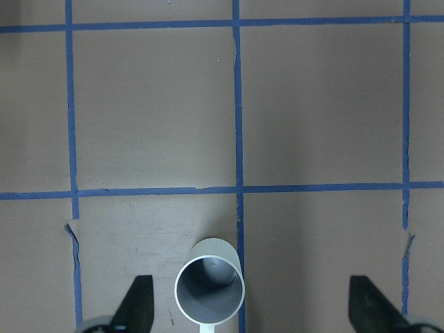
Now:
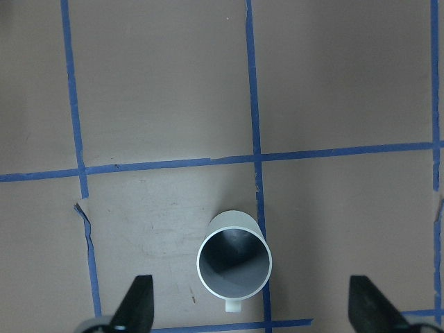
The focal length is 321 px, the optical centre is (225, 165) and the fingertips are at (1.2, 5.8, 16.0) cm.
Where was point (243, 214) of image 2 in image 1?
[223, 241]
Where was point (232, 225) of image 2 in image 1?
[210, 254]
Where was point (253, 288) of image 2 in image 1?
[226, 314]
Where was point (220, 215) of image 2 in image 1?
[202, 242]
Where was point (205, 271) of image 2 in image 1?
[182, 295]
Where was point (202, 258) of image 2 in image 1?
[181, 282]
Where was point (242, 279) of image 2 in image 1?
[217, 306]
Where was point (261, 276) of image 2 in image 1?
[234, 304]
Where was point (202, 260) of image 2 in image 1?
[181, 285]
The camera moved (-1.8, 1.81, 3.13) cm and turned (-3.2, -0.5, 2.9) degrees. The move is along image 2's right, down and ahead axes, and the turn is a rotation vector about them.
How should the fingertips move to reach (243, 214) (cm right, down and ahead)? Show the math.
In image 1: (223, 241)
Lens distortion: small
With the camera's turn undone = (223, 241) rotated by (3.2, 0.5, -2.9) degrees = (229, 222)
Disparity in x = 229 - 243 = -14 px
Pixels from centre = 229 - 225 = 4 px
Depth = (focal length * move right - pixels from centre * move ahead) / disparity = (321 * (-1.8) - 4 * 3.13) / (-14) = (-577.8 - 12.52) / (-14) = -590.32 / (-14) = 42.2 cm
Right of the camera = (x - centre x) * depth / focal length = (243 - 225) * 42.2 / 321 = 2.4 cm
Down from the camera = (y - centre y) * depth / focal length = (214 - 165) * 42.2 / 321 = 6.4 cm
From the fingertips = (right, down, depth) - fingertips = (2.4, 6.4, 42.2) - (1.2, 5.8, 16.0) = (1.2, 0.6, 26.2) cm
If I closed now, would that point be between the fingertips? no
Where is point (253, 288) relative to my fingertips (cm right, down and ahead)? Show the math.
In image 1: (226, 314)
Lens distortion: small
With the camera's turn undone = (226, 314) rotated by (3.2, 0.5, -2.9) degrees = (236, 292)
Disparity in x = 236 - 253 = -17 px
Pixels from centre = 236 - 225 = 11 px
Depth = (focal length * move right - pixels from centre * move ahead) / disparity = (321 * (-1.8) - 11 * 3.13) / (-17) = (-577.8 - 34.43) / (-17) = -612.23 / (-17) = 36.0 cm
Right of the camera = (x - centre x) * depth / focal length = (253 - 225) * 36.0 / 321 = 3.1 cm
Down from the camera = (y - centre y) * depth / focal length = (288 - 165) * 36.0 / 321 = 13.8 cm
From the fingertips = (right, down, depth) - fingertips = (3.1, 13.8, 36.0) - (1.2, 5.8, 16.0) = (1.9, 8.0, 20.0) cm
If I closed now, would that point be between the fingertips? no
